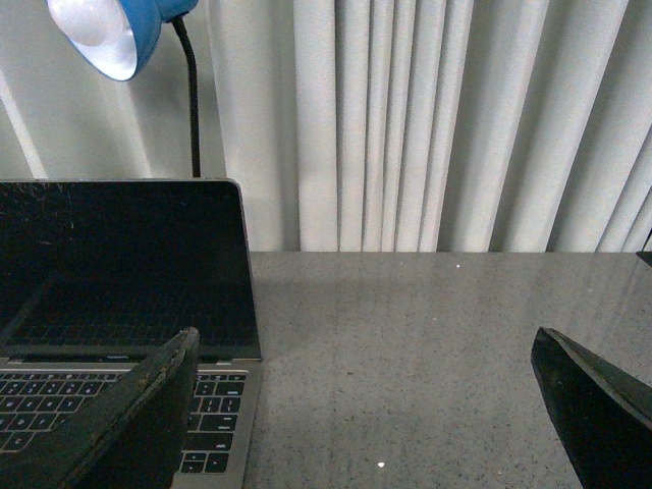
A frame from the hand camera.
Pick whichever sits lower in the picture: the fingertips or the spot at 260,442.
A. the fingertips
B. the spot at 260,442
B. the spot at 260,442
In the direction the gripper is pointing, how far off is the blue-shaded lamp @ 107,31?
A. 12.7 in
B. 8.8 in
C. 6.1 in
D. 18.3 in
A. 12.7 in
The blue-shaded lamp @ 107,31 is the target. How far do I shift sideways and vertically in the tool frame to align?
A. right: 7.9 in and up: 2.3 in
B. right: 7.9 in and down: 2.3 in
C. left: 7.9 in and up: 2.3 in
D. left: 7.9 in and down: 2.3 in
C. left: 7.9 in and up: 2.3 in
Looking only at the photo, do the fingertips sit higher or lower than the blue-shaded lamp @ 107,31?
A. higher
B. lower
B. lower
